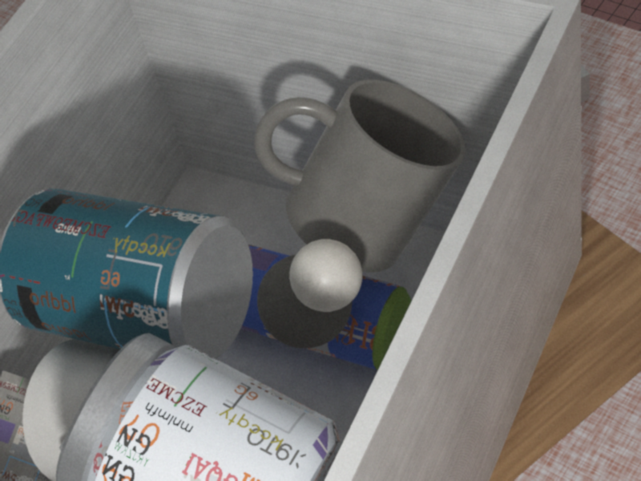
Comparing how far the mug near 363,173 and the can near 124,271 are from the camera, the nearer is the can.
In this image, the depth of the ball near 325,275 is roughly 69.8 cm.
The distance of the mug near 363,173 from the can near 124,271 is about 16.6 cm.
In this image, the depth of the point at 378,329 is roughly 77.2 cm.
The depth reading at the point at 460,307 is 60.8 cm.
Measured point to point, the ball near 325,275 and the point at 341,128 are 8.6 cm apart.
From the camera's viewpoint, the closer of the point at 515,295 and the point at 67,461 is the point at 67,461.
